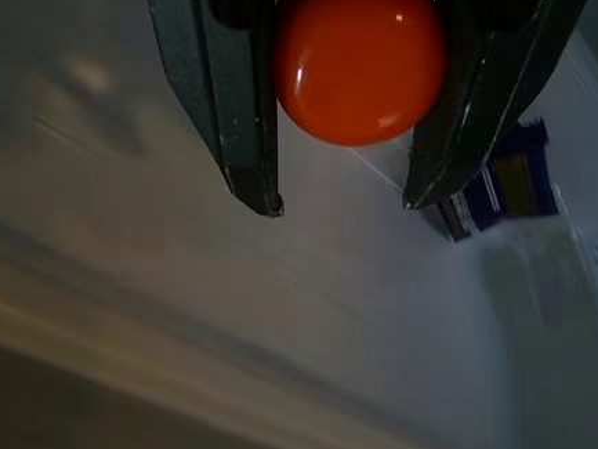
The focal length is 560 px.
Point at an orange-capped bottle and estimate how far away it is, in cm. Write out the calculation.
Pixel: (359, 35)
Endpoints: (276, 37), (443, 35)
Apparent size = sqrt((443 - 276)^2 + (37 - 35)^2) = 167 px
True size ≈ 2.3 cm
Distance = focal length * true size / apparent size = 560 * 2.3 / 167 = 7.7 cm
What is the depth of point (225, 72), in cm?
7.2
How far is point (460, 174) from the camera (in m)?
0.09
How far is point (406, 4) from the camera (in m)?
0.07
